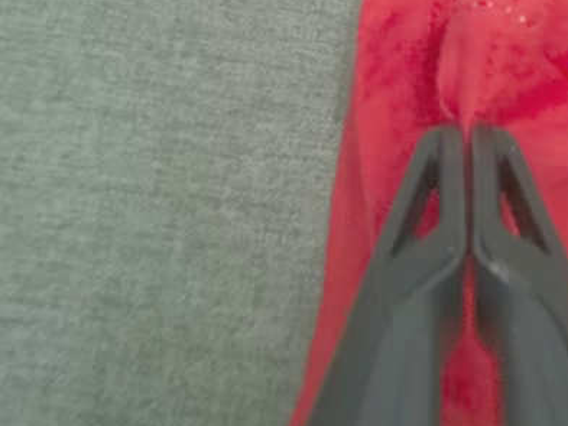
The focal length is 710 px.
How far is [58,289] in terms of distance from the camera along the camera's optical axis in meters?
0.123

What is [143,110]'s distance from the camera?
132 mm

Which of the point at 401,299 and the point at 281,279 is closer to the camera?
the point at 401,299

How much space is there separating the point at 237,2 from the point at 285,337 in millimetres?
66

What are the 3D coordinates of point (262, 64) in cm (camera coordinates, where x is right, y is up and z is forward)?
(-0.4, 2.9, 13.5)

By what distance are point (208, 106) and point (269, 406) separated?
0.054 meters

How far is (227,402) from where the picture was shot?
0.389 feet

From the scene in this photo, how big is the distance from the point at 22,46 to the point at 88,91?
1.5cm

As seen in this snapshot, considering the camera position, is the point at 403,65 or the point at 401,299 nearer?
the point at 401,299

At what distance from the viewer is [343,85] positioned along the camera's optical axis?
0.134 metres

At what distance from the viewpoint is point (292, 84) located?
0.134 meters

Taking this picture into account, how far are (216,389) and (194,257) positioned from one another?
22mm

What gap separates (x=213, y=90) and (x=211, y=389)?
53 millimetres

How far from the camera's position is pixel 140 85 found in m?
0.134

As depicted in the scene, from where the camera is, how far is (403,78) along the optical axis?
12.9 cm

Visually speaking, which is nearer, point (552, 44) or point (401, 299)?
point (401, 299)

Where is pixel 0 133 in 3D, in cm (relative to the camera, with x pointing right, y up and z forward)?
(-4.8, 1.4, 13.1)

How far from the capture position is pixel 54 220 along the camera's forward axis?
0.127 metres

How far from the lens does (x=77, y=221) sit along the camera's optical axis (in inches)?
4.98

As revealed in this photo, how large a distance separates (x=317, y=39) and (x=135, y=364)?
0.067 metres

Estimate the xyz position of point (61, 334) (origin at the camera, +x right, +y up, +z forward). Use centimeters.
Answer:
(-3.4, -1.8, 12.2)
